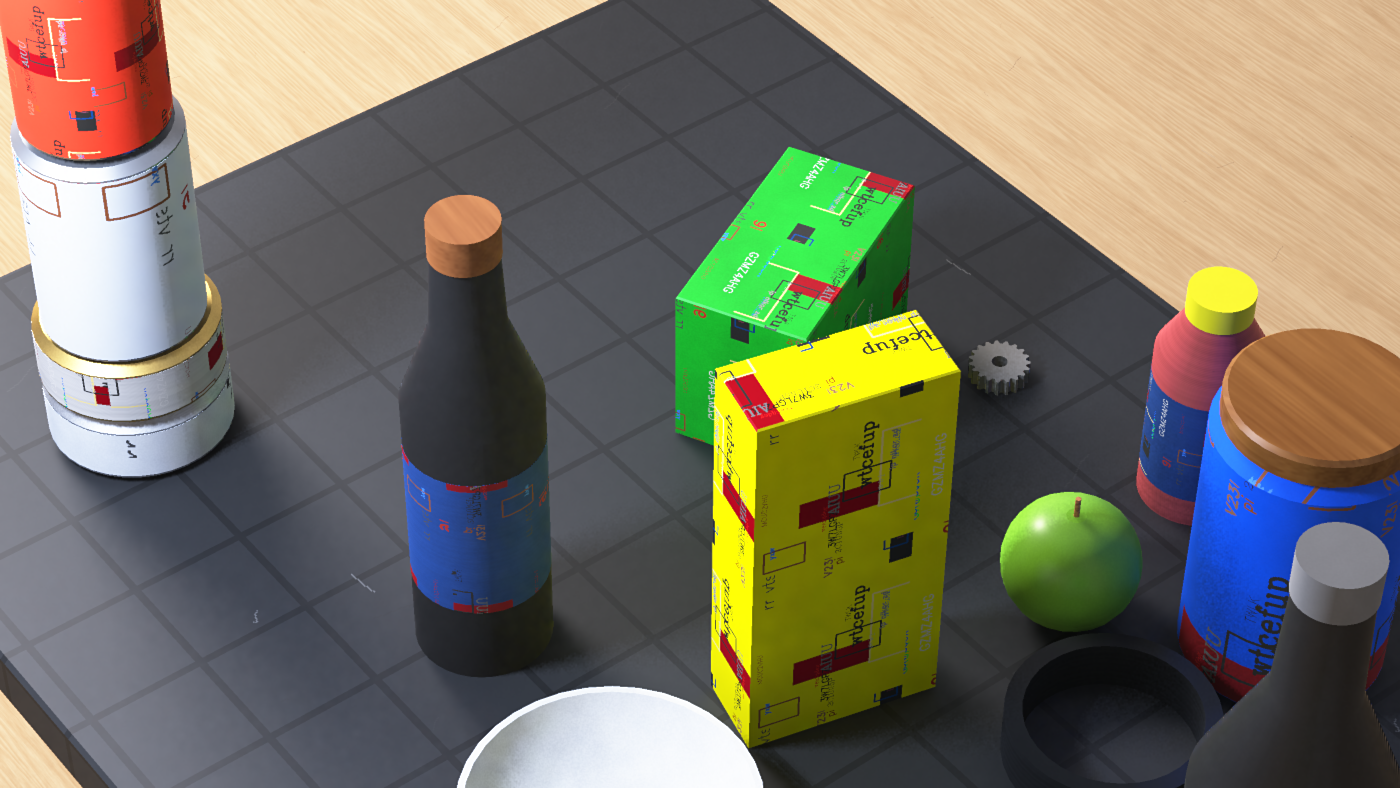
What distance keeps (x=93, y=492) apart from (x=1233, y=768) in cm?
60.3

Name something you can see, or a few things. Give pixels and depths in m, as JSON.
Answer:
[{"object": "box", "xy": [830, 525], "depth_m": 1.354}]

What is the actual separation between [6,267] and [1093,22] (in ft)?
3.199

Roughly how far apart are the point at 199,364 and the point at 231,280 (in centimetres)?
13.6

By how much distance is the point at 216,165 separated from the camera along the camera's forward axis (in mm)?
2862

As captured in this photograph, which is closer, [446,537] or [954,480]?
[446,537]

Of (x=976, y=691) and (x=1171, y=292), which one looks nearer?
(x=976, y=691)

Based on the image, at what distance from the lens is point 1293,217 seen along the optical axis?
2.823 meters

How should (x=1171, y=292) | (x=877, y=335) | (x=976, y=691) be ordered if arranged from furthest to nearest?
(x=1171, y=292)
(x=976, y=691)
(x=877, y=335)

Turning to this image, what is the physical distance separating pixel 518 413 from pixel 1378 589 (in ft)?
1.326

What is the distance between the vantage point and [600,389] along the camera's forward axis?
1.587 m

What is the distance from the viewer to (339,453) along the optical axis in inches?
61.21

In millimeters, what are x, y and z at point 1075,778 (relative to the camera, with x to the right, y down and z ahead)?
(153, 157, 1385)

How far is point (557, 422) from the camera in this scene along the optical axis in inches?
61.84

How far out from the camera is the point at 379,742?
142.8 cm

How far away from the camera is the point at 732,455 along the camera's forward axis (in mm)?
1336

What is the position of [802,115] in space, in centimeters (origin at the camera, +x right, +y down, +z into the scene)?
(5.2, -14.3, 173.8)

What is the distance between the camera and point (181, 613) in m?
1.481
